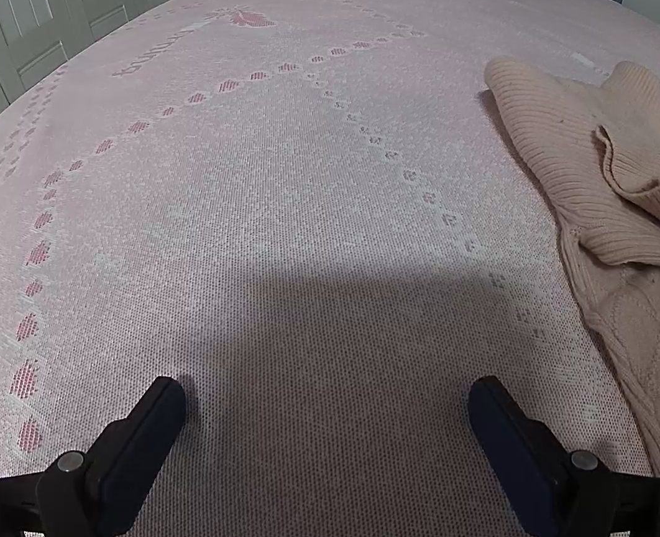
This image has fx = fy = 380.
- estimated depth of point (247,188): 17 centimetres.
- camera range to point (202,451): 10 centimetres.
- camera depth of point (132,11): 125 centimetres.
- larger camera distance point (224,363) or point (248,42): Point (248,42).
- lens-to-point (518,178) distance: 17 centimetres.
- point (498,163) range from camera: 18 centimetres.
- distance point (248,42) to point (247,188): 23 centimetres.
